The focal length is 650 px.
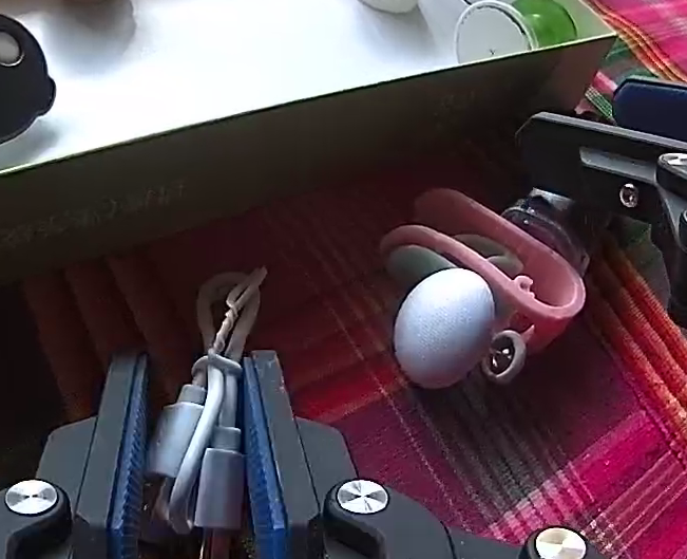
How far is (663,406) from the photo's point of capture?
0.527 feet

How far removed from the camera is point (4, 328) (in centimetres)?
12.4

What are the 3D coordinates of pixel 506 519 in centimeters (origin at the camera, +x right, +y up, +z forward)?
(3.7, -5.2, 13.2)

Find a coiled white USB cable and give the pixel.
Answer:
(205,425)

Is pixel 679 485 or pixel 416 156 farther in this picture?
pixel 416 156

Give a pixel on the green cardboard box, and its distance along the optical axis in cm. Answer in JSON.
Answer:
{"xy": [192, 166], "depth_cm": 13.0}

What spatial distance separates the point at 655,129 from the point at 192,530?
16.4cm

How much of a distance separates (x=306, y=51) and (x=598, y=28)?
104mm

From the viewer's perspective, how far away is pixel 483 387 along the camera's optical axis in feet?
0.491

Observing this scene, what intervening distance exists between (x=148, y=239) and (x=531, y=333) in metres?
0.090

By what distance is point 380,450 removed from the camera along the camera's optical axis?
134mm

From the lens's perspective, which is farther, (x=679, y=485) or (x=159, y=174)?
(x=679, y=485)

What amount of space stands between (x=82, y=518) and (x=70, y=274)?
3.01 inches

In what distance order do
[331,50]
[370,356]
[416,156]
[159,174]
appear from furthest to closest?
[331,50] > [416,156] > [370,356] > [159,174]

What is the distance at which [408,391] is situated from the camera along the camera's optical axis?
143 mm

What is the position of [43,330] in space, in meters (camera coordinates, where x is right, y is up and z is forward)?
(-0.062, -0.012, 0.126)

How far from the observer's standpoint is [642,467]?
5.86 inches

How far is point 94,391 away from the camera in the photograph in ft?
0.404

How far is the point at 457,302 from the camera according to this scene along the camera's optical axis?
132mm
